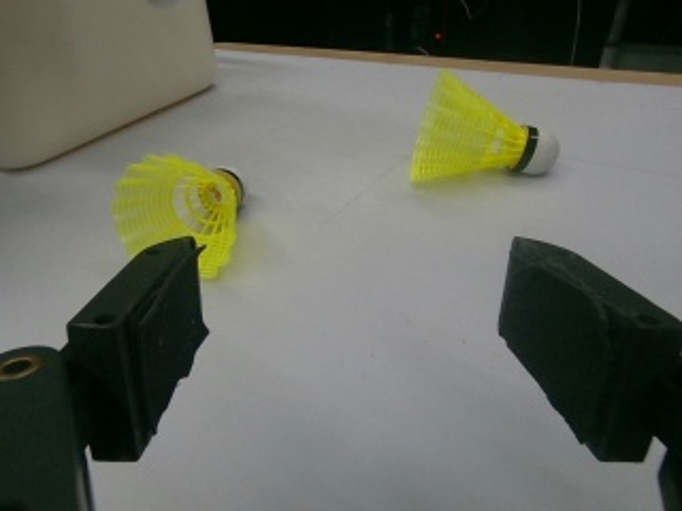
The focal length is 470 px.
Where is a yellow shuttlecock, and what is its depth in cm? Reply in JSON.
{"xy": [177, 199], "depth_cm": 24.6}
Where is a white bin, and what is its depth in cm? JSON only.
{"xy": [24, 73], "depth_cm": 33.1}
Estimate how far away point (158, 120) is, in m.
0.43
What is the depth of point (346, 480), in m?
0.14
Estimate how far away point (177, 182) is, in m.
0.24
